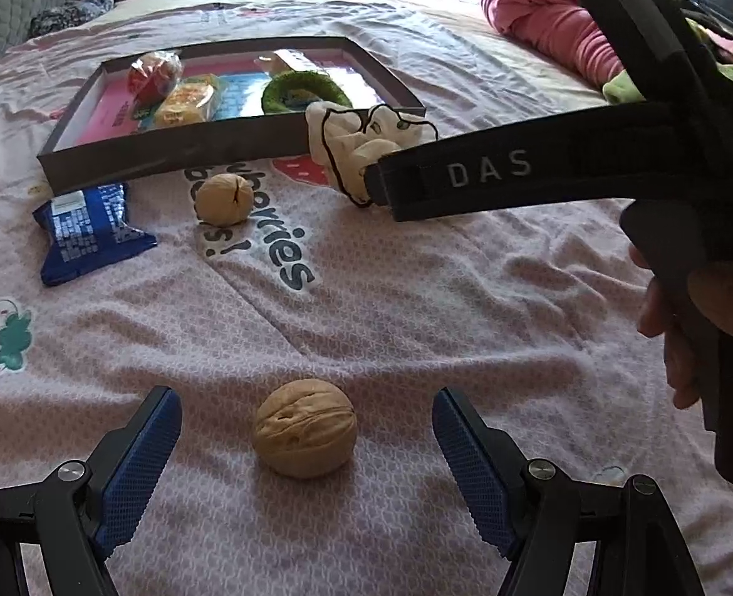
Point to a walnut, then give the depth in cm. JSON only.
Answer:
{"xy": [306, 428], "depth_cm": 11.2}

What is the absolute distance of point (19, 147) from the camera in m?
0.241

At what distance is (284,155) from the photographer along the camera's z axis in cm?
27.1

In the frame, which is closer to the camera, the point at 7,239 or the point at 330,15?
the point at 7,239

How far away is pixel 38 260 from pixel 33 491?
17.6 centimetres

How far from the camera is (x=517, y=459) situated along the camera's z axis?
0.083 m

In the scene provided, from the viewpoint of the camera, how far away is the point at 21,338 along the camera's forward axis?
0.134 m

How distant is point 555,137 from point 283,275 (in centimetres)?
13.9

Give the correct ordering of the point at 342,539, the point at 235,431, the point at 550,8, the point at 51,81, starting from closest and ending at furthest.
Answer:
the point at 342,539, the point at 235,431, the point at 51,81, the point at 550,8

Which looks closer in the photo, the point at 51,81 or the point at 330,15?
the point at 51,81

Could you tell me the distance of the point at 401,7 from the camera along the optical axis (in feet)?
2.617

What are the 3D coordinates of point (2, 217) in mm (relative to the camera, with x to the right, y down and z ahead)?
(-260, -58, 183)

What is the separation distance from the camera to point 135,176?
23.5 cm

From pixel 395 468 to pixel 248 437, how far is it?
0.174 ft

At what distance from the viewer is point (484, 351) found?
0.543 feet

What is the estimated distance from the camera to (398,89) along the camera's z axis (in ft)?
1.051

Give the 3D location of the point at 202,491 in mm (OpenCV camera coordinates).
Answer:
(-53, 67, 111)

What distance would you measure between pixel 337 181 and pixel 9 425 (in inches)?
8.00
